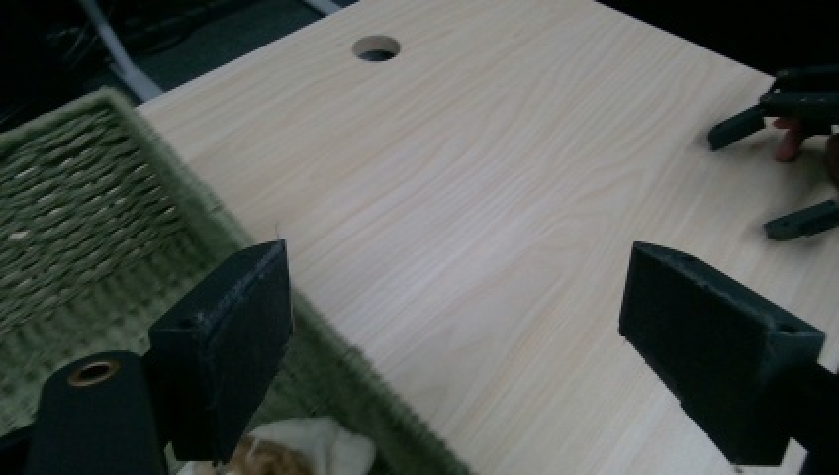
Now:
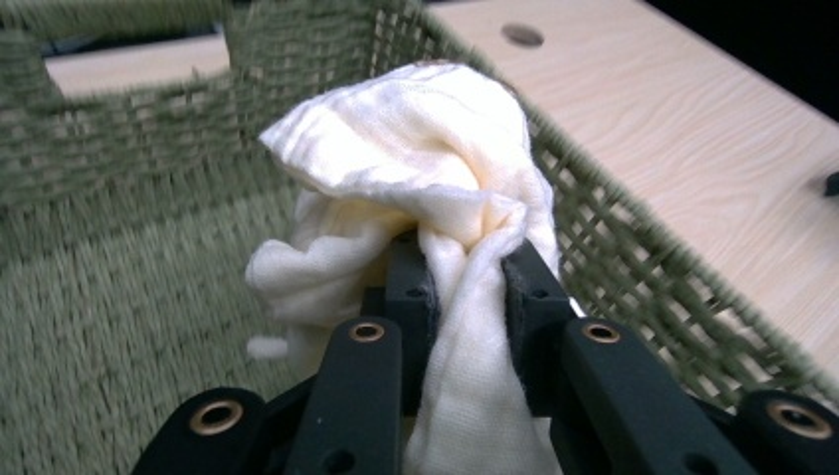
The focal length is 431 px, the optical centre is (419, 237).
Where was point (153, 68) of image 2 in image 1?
out of view
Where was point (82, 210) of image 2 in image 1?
out of view
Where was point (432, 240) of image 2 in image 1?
out of view
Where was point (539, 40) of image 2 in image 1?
[397, 48]
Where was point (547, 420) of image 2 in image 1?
out of view
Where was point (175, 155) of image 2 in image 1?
out of view
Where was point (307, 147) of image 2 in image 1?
out of view
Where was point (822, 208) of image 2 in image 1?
[711, 166]
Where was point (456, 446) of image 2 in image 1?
out of view
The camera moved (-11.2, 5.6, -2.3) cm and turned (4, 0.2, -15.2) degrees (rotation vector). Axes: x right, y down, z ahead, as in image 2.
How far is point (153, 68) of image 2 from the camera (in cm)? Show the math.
Match in image 1: out of view, so can't triangulate
Depth ≈ 34.2 cm
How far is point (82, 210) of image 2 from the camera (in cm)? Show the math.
Match in image 1: out of view, so can't triangulate
Depth ≈ 25.0 cm
